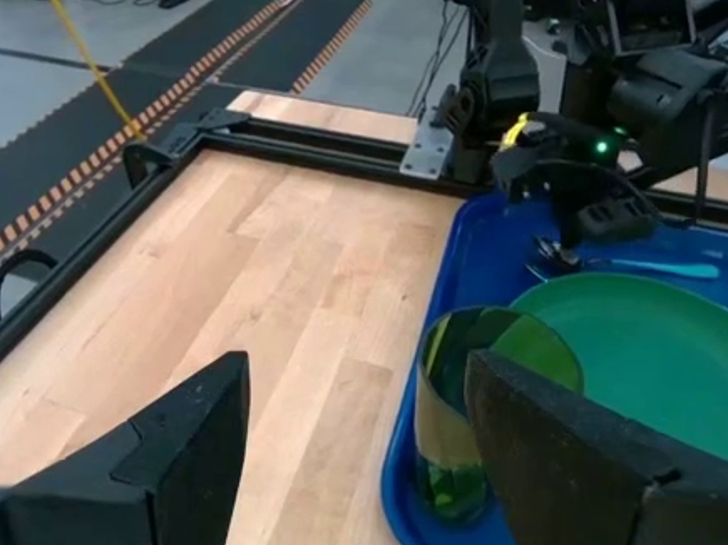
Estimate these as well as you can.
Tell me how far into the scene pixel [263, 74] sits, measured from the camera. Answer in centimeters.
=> 280.6
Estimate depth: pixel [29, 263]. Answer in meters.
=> 1.560
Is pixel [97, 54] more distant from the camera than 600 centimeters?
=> No.
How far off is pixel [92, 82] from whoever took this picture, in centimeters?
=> 269.4
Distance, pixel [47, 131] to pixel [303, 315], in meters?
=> 2.377
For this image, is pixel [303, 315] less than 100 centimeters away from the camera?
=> Yes.
